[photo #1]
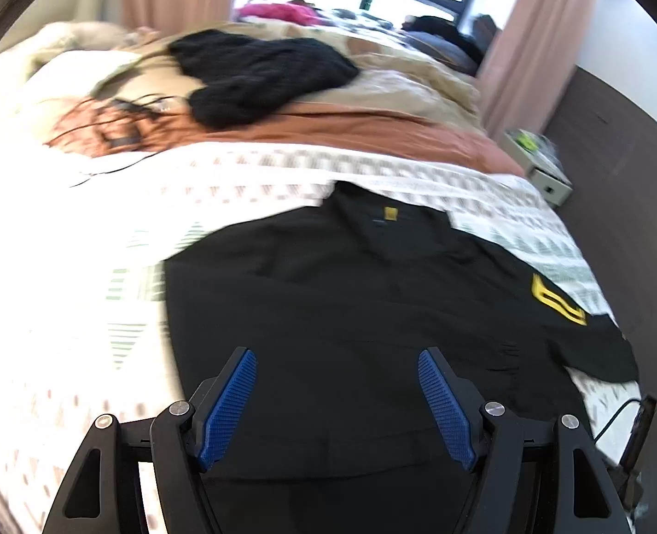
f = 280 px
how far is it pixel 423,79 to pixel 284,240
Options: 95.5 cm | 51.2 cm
95.5 cm
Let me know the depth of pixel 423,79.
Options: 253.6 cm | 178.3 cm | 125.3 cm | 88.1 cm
88.1 cm
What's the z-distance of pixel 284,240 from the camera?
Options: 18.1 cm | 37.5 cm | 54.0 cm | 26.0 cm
37.5 cm
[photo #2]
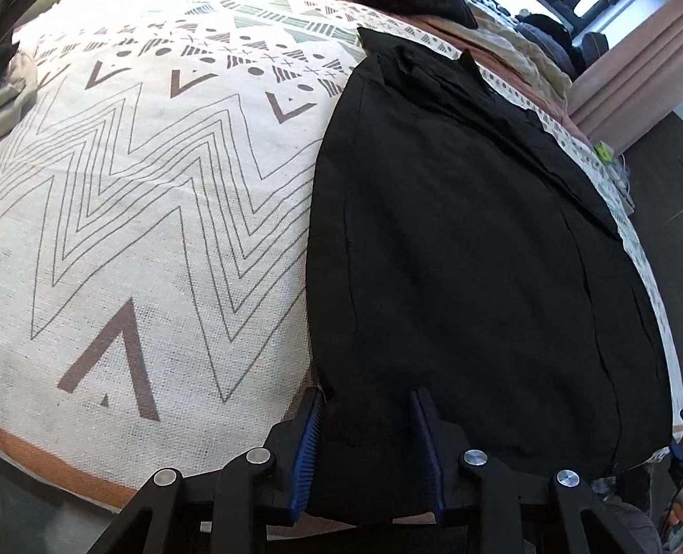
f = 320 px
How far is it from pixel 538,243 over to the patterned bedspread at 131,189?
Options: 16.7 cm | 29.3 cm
29.3 cm
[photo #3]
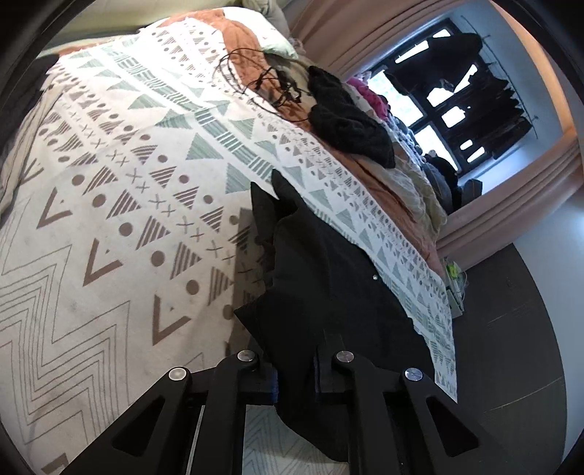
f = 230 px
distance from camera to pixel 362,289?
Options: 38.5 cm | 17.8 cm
38.5 cm
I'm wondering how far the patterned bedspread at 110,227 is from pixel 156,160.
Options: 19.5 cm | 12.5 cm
12.5 cm
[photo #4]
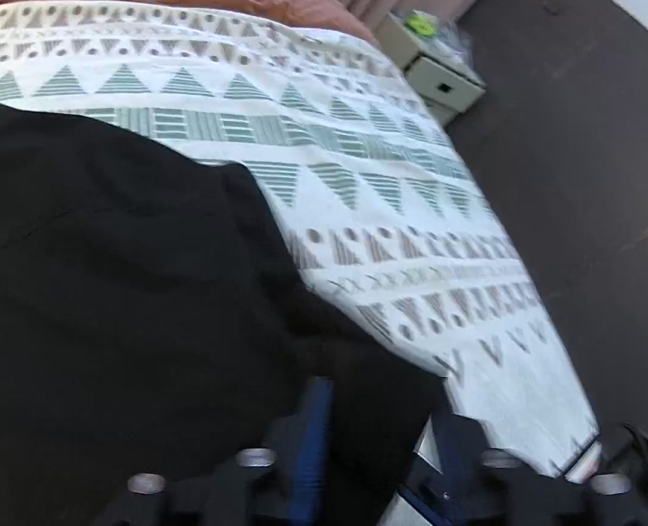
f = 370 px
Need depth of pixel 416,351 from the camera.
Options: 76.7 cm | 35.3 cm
35.3 cm
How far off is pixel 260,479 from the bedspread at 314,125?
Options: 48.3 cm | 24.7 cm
48.3 cm
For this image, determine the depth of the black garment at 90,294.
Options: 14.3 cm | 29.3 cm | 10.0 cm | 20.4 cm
20.4 cm
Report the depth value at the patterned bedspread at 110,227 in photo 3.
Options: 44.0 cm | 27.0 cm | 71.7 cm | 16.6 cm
16.6 cm
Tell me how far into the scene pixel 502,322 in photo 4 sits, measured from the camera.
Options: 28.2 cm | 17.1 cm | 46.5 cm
46.5 cm
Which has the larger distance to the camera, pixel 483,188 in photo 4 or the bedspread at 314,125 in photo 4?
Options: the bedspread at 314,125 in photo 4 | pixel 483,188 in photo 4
pixel 483,188 in photo 4
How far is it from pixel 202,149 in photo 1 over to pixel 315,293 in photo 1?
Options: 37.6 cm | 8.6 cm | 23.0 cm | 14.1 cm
37.6 cm
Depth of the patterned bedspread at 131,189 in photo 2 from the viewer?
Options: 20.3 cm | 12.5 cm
12.5 cm
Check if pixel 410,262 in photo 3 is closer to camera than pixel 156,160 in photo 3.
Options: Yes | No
No
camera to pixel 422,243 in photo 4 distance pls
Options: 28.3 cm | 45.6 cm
45.6 cm
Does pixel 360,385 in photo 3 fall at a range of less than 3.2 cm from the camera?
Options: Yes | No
No
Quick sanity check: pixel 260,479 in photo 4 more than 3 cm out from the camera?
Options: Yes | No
Yes
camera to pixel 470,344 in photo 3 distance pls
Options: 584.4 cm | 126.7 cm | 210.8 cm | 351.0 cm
126.7 cm
